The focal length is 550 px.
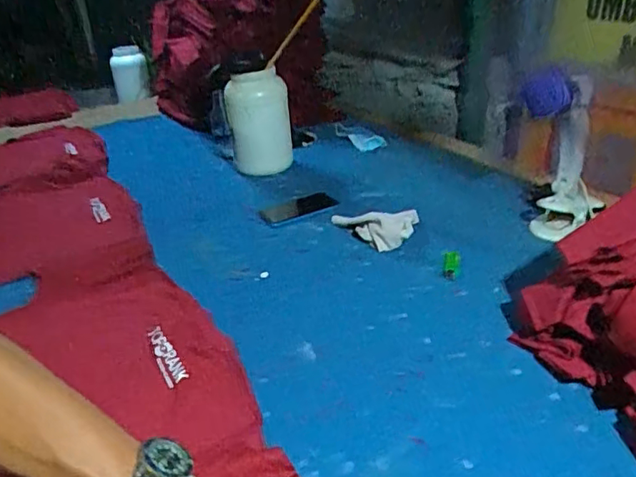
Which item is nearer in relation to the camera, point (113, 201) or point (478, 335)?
point (478, 335)

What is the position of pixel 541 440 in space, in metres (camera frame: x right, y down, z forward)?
(0.253, 0.228, 0.646)

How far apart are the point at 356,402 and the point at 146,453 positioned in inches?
14.01

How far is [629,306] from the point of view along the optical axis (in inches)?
24.80

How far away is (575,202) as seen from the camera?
102.4cm

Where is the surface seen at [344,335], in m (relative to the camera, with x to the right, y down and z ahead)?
(0.039, 0.143, 0.828)

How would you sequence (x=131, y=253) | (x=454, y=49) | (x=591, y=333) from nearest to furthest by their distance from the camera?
(x=591, y=333) → (x=131, y=253) → (x=454, y=49)

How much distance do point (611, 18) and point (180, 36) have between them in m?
1.263

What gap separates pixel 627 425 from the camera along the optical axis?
2.101 feet

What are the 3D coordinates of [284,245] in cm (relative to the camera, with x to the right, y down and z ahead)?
(-6.4, 1.3, 105.4)

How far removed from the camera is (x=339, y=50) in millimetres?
1813

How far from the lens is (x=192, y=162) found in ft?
4.911

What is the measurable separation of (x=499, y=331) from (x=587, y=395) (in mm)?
148

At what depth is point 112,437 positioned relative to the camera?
403mm

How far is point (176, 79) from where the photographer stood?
1847 millimetres

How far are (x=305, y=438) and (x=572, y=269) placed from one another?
0.401 meters

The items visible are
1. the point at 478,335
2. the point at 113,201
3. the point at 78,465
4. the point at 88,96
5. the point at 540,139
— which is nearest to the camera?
the point at 78,465

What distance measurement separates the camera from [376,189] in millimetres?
1281

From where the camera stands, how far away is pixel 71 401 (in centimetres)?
40.1

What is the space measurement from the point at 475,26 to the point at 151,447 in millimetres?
1483

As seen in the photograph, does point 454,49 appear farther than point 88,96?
No

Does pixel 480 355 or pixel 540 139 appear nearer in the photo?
pixel 480 355

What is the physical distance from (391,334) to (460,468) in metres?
0.241
